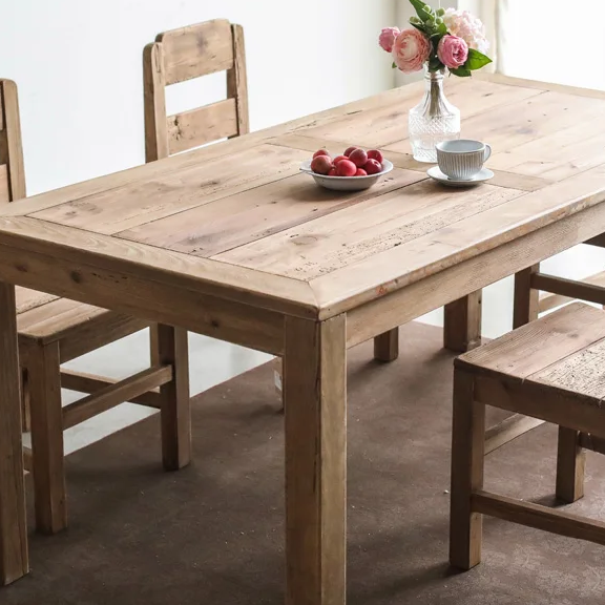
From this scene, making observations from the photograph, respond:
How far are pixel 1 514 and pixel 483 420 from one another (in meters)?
1.02

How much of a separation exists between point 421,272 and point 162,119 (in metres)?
1.33

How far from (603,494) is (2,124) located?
5.57 feet

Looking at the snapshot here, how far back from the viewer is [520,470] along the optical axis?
3561 millimetres

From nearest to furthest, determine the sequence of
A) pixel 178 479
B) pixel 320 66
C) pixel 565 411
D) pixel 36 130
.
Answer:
1. pixel 565 411
2. pixel 178 479
3. pixel 36 130
4. pixel 320 66

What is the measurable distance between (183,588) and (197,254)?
0.80 meters

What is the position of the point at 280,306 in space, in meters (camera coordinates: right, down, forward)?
(-0.04, 0.01, 2.42)

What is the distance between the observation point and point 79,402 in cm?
334

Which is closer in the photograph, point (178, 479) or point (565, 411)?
point (565, 411)

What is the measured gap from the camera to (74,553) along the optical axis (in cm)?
320

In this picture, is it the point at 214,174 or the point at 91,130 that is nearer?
the point at 214,174

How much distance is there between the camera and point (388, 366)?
165 inches

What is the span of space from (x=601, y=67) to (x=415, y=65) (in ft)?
8.75

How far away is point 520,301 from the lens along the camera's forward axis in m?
4.00

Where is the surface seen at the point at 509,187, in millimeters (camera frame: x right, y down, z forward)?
(443, -245, 3047)

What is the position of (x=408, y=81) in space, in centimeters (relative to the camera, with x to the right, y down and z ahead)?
(46, -96, 619)

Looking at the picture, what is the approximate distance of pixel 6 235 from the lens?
2.78m

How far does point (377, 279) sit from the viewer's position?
2507 millimetres

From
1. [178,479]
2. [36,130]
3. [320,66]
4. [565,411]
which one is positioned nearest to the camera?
[565,411]

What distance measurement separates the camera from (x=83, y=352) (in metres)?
3.25

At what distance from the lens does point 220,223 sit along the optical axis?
285 centimetres

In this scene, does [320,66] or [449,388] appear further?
[320,66]

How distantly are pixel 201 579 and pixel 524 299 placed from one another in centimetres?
138
